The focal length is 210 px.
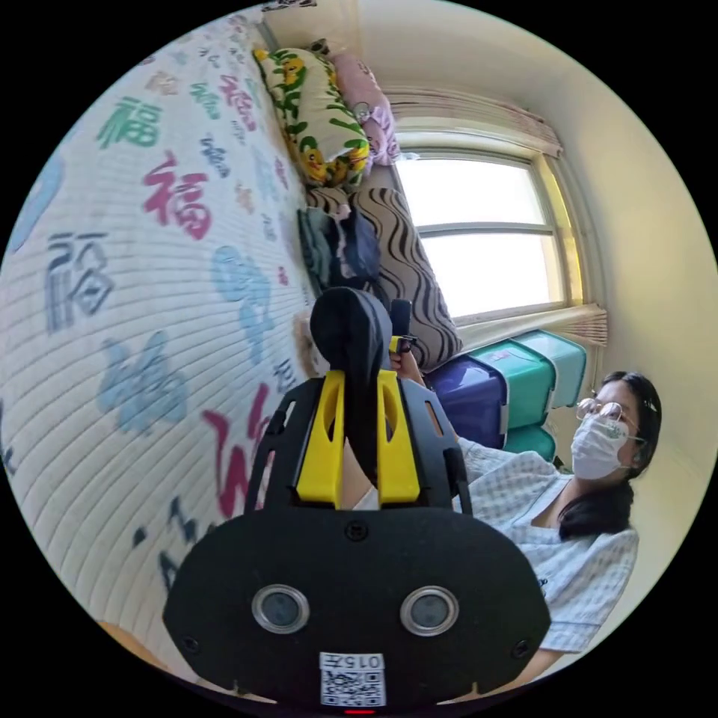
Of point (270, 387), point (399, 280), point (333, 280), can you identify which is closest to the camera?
point (270, 387)

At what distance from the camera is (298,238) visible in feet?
1.946

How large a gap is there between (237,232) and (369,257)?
21.96 inches

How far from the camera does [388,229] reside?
92.4 cm

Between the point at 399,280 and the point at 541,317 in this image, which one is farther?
the point at 541,317

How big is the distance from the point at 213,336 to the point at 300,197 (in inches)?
33.13

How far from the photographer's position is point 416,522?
4.7cm

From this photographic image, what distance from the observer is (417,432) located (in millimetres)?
82

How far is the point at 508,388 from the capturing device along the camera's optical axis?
769mm

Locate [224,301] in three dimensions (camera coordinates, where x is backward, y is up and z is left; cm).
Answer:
(-22.6, 8.2, 17.4)

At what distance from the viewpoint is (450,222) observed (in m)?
1.283

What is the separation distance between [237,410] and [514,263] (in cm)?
204.3

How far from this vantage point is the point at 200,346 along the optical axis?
180mm

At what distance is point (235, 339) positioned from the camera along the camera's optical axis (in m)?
0.244

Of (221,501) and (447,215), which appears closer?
(221,501)

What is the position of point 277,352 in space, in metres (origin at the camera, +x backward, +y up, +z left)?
(-0.356, 0.024, 0.147)

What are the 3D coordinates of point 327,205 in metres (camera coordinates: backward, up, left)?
(-0.823, 0.766, 0.161)

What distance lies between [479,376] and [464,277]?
0.954 m

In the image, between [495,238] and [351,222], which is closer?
[351,222]

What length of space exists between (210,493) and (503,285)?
78.24 inches

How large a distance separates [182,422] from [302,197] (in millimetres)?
1000

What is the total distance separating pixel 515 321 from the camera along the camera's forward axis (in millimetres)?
1205

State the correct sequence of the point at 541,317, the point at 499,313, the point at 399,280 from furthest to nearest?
the point at 499,313, the point at 541,317, the point at 399,280
